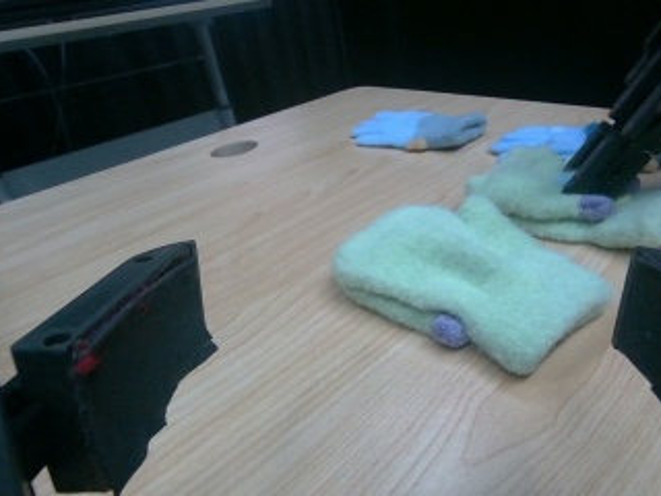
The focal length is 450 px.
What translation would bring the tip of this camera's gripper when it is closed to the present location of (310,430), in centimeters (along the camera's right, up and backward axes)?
(-2.6, -5.7, -4.8)

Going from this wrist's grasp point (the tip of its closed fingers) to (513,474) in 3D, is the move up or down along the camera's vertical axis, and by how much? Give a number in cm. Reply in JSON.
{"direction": "down", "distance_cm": 6.1}

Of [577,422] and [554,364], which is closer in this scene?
[577,422]

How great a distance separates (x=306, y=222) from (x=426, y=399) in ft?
0.545

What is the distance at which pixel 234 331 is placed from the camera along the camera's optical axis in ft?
0.711

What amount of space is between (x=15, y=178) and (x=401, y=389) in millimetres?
1457

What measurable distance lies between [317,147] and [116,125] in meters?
1.285

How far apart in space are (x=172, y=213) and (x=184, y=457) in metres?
0.230

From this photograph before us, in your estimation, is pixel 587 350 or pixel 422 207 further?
pixel 422 207

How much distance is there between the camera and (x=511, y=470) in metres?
0.133

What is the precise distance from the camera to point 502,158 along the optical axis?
28.3cm

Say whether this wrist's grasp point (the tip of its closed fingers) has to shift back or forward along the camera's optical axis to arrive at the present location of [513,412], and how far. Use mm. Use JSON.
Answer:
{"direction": "forward", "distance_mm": 37}

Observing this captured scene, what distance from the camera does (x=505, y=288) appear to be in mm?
177

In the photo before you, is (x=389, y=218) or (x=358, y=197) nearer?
(x=389, y=218)

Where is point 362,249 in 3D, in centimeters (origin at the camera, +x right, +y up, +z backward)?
(1.6, -0.1, -21.1)

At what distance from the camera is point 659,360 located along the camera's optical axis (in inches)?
3.10

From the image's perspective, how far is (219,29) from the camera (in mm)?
1525

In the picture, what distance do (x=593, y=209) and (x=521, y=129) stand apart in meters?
0.166

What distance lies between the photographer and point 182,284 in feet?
0.288

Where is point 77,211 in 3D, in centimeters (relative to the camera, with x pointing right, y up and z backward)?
(-21.2, 3.0, -39.5)

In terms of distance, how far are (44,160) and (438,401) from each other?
157.4cm

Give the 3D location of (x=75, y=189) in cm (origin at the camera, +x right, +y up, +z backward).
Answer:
(-24.6, 5.7, -45.6)

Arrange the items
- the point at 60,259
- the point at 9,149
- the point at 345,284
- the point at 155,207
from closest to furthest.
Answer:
the point at 345,284, the point at 60,259, the point at 155,207, the point at 9,149

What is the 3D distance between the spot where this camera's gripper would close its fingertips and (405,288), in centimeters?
7.9

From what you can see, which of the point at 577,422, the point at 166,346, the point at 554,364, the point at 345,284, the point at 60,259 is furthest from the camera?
the point at 60,259

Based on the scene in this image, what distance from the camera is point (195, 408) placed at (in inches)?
7.08

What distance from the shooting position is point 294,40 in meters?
1.665
